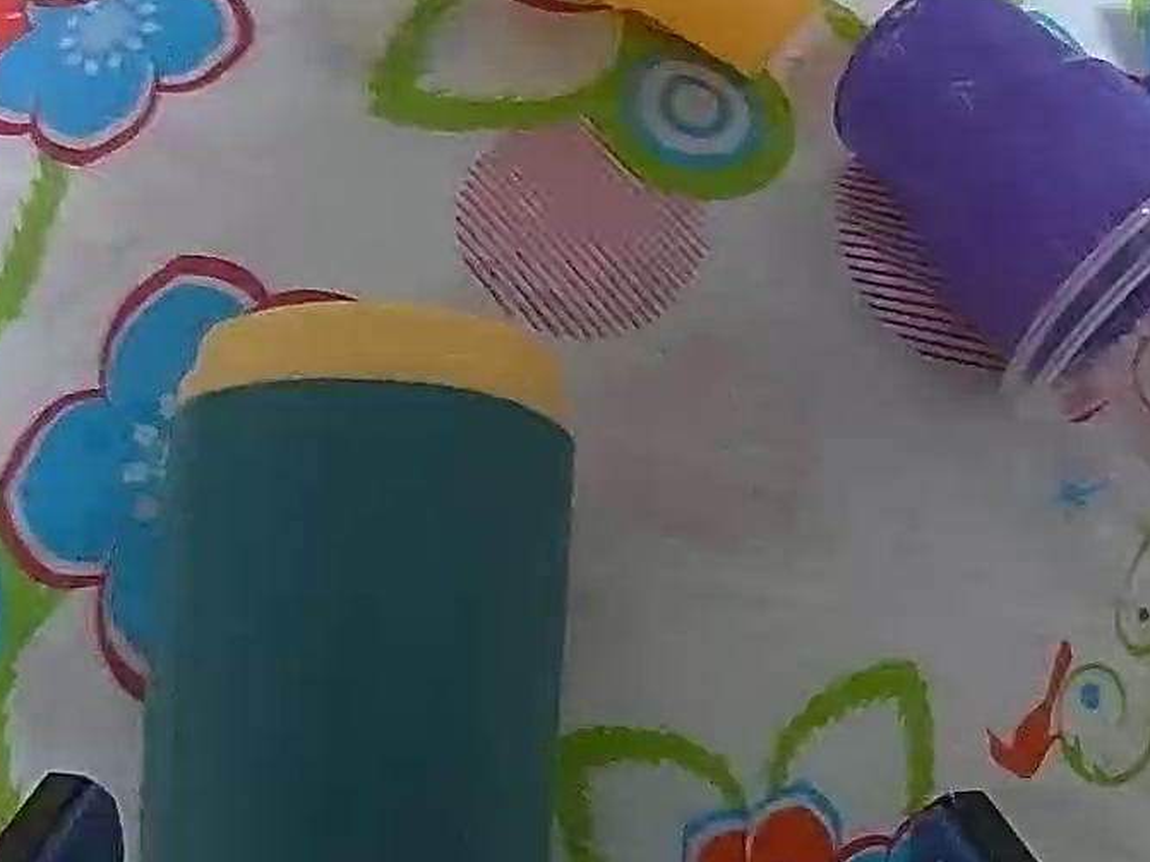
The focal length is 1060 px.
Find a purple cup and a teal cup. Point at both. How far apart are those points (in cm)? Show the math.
Purple cup: at (1053, 185), depth ≈ 16.6 cm
Teal cup: at (367, 496), depth ≈ 14.7 cm
Gap across the image ≈ 13.1 cm
Depth gap = 16.6 - 14.7 = 1.9 cm
Total distance = sqrt(gap across the image^2 + depth gap^2) = sqrt(13.1^2 + 1.9^2) = 13.2 cm
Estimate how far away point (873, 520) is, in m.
0.21
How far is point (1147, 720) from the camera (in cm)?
19.3
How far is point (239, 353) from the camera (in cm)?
15.8
